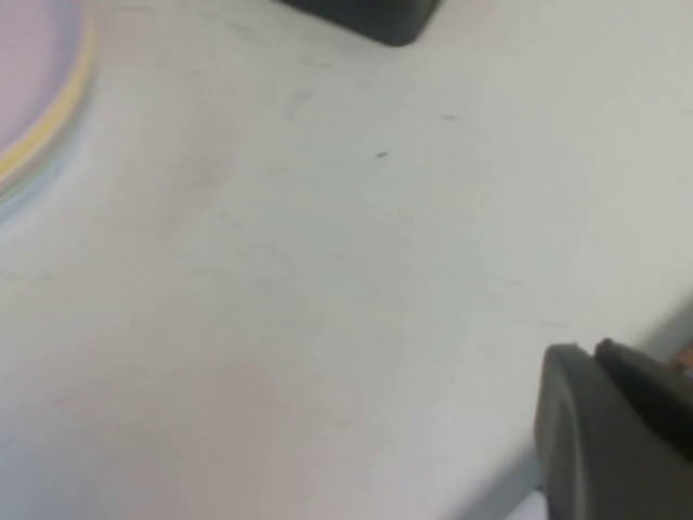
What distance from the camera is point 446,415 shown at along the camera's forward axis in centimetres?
27.5

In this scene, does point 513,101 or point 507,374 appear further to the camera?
point 513,101

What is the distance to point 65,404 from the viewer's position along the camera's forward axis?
0.27m

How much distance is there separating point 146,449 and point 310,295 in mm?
95

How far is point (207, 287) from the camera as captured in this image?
299 mm

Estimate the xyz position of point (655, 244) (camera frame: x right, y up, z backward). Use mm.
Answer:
(159, 12, -331)

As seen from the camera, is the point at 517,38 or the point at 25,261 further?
the point at 517,38

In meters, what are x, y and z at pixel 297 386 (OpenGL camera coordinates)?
(-0.017, -0.050, -0.277)

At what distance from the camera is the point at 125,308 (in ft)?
0.95

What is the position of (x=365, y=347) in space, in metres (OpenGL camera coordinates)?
(0.012, -0.035, -0.289)

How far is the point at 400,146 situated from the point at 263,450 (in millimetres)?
175

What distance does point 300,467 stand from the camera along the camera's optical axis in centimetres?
25.9

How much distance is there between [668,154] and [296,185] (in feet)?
0.68

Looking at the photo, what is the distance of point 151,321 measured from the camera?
288 millimetres

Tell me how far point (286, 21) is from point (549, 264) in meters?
0.21

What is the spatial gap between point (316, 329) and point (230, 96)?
5.76 inches

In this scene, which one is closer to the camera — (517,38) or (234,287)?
(234,287)

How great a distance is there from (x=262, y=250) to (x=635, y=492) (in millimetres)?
253

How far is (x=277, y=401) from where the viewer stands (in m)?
0.27

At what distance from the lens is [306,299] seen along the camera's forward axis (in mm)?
300

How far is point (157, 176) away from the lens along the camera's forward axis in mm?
328
